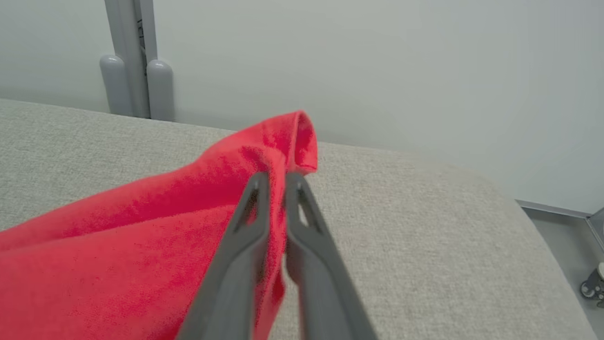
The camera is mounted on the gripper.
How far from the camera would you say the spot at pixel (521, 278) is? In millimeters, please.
271 millimetres.

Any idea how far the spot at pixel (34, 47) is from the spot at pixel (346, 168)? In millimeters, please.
482 millimetres.

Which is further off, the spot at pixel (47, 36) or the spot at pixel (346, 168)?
The spot at pixel (47, 36).

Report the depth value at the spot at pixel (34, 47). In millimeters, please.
451 millimetres.

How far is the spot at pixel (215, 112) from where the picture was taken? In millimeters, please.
544 millimetres.

